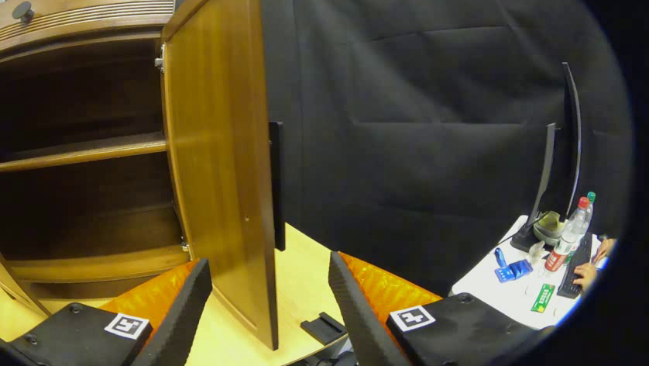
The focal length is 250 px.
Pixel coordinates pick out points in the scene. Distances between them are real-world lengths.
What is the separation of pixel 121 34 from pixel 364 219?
1.089 meters

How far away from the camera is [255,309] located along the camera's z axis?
0.812 feet

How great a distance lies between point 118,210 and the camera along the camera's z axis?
0.602m

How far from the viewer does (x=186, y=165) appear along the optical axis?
0.959 ft

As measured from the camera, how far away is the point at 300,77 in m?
1.028

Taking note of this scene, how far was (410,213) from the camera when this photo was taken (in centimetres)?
95.6

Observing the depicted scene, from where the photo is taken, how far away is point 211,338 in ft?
1.151

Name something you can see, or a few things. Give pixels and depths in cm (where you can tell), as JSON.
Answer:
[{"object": "shelf", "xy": [66, 154], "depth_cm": 22.2}, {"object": "white side table", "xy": [508, 292]}, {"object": "round knob", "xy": [22, 11]}]

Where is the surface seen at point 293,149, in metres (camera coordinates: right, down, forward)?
(-0.140, -0.177, 1.127)

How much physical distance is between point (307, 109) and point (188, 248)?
86.4 cm

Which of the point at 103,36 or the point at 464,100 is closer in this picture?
the point at 103,36

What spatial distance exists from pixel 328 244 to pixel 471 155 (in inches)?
32.37

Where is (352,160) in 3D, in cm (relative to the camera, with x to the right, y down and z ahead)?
(12.1, -10.2, 103.4)

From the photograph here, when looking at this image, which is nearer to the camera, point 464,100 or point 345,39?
point 464,100

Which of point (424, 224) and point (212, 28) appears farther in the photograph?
point (424, 224)

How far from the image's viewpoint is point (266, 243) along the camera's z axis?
0.186 metres

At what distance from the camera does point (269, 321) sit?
228 millimetres

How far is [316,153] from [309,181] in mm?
163
